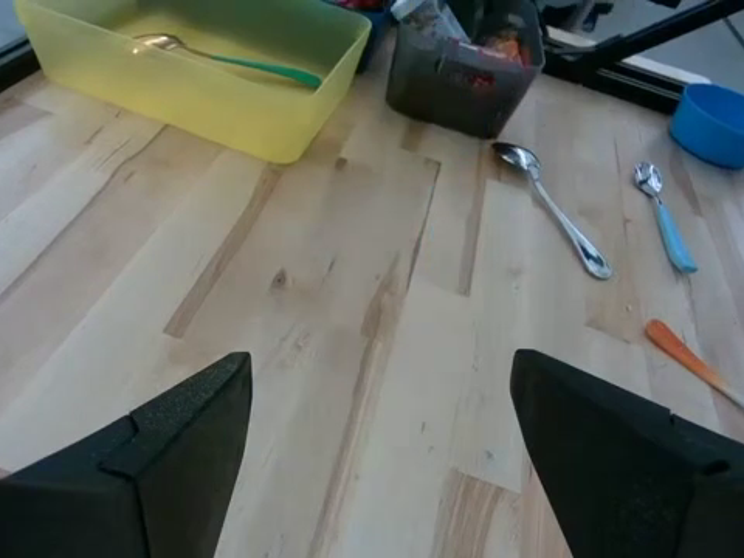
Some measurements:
<question>Would nudging the camera leftward bring the yellow bin at pixel (244, 107) closer to the middle of the view?</question>
<answer>yes</answer>
<question>Which side should I shove the yellow bin at pixel (244, 107) from, left or right, so it slides out of the frame across the more distant side edge?</question>
<answer>left</answer>
